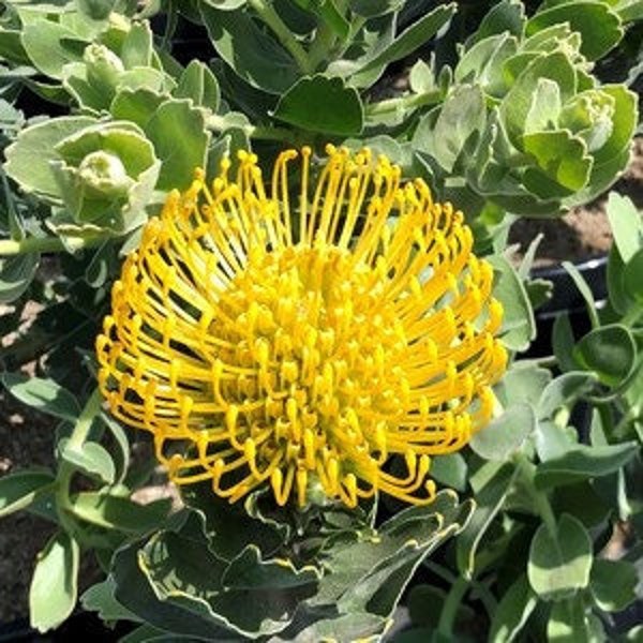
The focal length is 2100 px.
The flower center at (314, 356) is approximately 57 millimeters in width.
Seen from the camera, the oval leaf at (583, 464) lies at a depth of 608 millimeters.
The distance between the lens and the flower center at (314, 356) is 508 millimeters.
